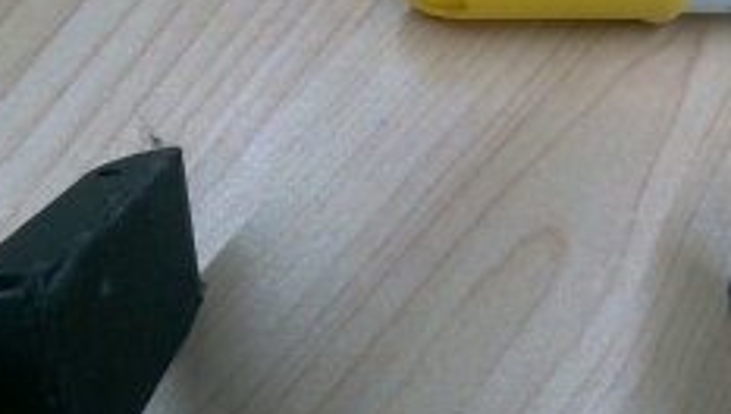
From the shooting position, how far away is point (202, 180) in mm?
109

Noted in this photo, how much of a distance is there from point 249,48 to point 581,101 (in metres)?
0.06

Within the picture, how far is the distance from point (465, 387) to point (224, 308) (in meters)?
0.04

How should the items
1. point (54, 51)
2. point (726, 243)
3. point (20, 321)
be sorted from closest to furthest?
point (20, 321) → point (726, 243) → point (54, 51)

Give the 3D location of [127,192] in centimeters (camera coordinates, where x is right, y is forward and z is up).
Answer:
(-2.5, 7.4, 0.2)

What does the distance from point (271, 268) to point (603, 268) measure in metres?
0.05

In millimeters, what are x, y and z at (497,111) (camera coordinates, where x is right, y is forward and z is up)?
(22, 111, 16)

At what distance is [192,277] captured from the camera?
92mm

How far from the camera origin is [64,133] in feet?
0.37

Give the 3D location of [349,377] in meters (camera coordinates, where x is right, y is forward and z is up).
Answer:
(-0.002, 0.095, -0.024)

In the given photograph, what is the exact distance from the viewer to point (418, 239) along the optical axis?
0.10 metres

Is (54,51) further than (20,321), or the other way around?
(54,51)

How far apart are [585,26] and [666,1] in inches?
0.59

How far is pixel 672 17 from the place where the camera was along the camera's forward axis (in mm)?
109

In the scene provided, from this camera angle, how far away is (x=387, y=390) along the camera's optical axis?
0.306 feet

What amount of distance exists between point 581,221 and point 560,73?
0.089 ft

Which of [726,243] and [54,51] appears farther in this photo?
[54,51]

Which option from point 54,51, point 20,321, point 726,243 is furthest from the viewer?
point 54,51

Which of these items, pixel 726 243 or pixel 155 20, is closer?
pixel 726 243

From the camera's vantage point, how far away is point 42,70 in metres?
0.12

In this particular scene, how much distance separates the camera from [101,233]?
67 millimetres

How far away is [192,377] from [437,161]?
0.159 ft

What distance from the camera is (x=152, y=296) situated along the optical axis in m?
0.08
